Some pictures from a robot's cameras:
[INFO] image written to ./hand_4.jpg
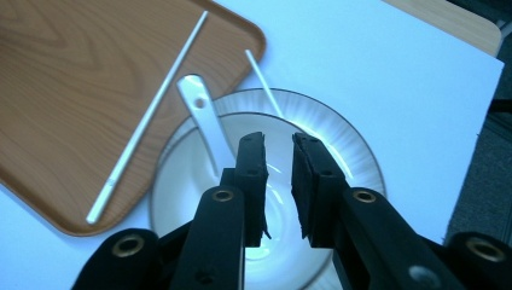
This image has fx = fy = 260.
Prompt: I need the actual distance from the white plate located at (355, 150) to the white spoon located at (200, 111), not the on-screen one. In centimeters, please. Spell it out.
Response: fourteen centimetres

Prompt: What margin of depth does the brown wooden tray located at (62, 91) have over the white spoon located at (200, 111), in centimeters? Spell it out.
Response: nine centimetres

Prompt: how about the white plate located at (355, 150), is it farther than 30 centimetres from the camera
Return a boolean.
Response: false

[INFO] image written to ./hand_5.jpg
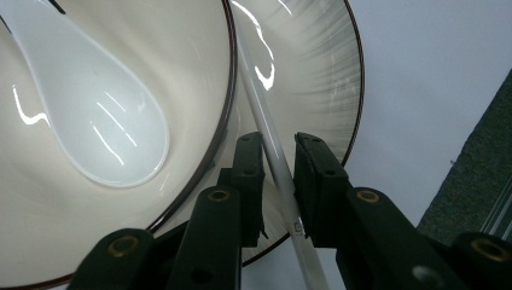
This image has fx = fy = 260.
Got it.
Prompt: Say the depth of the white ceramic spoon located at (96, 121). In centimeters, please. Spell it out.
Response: eleven centimetres

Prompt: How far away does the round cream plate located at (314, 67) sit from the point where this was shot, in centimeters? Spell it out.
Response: thirteen centimetres

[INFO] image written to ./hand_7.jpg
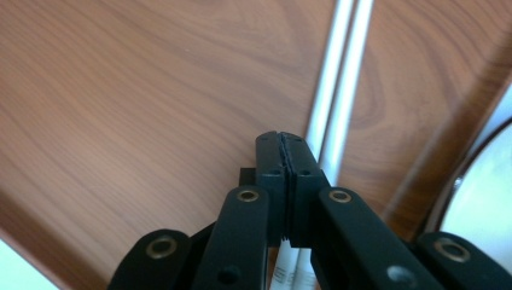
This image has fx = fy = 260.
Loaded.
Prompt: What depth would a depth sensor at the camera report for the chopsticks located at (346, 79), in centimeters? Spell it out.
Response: twelve centimetres

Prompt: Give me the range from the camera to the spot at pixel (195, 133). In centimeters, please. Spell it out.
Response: eleven centimetres

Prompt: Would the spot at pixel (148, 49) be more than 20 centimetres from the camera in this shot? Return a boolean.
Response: false

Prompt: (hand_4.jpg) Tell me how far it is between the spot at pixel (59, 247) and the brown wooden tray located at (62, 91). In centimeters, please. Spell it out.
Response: fourteen centimetres

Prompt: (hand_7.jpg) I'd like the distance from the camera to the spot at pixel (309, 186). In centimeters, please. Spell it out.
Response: seven centimetres

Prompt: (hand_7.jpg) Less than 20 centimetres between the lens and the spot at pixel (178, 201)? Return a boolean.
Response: true

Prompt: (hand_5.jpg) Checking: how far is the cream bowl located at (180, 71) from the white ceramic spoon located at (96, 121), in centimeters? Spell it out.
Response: four centimetres

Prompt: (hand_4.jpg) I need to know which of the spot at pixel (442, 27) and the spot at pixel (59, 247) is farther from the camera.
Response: the spot at pixel (442, 27)

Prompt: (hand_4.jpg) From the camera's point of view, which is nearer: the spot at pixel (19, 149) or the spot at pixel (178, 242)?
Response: the spot at pixel (178, 242)

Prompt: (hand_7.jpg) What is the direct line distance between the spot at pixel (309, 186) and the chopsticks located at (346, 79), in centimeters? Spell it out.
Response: seven centimetres

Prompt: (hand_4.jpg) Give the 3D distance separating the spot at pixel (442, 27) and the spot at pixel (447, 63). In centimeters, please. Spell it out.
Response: ten centimetres

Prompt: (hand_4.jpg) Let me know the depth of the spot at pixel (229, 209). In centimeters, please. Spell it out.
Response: seven centimetres

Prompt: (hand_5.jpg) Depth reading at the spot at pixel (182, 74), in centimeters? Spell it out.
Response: twelve centimetres

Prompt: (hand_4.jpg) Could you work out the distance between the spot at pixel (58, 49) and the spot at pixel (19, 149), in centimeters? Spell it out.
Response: eleven centimetres

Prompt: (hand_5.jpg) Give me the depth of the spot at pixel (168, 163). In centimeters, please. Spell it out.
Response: twelve centimetres

